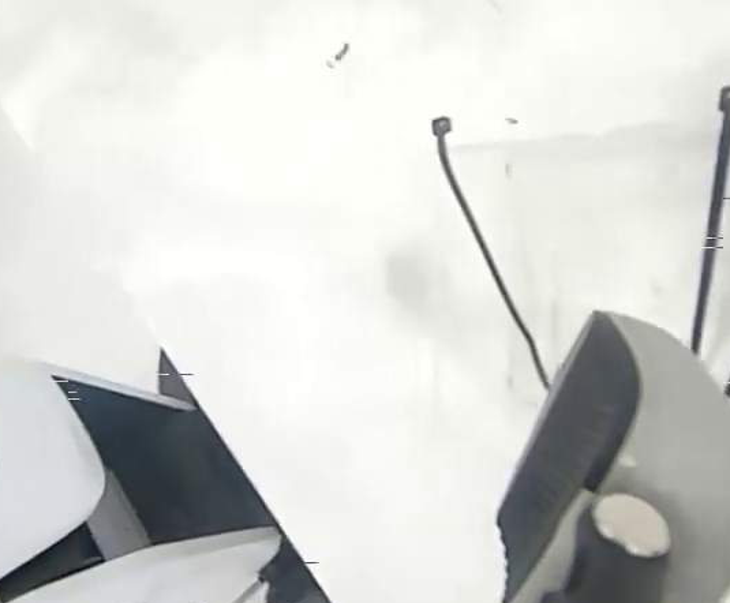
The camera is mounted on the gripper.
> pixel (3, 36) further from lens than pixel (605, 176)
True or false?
True
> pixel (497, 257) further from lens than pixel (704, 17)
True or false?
True
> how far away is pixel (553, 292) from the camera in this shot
Roughly 20.6 centimetres
